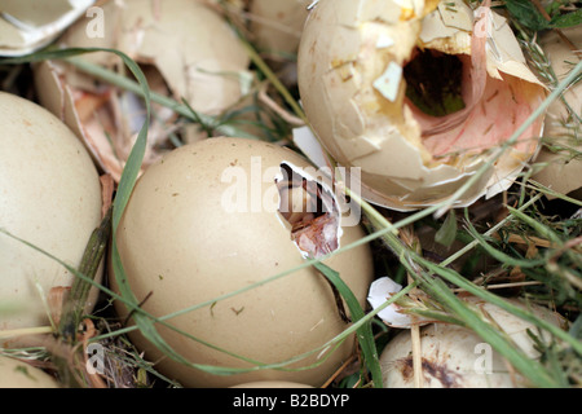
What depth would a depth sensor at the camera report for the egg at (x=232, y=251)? 12.1cm
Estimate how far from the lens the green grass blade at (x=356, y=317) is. 12.6cm
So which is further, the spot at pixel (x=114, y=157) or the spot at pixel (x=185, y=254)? the spot at pixel (x=114, y=157)
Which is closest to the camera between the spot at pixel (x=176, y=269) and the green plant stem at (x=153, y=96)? the spot at pixel (x=176, y=269)
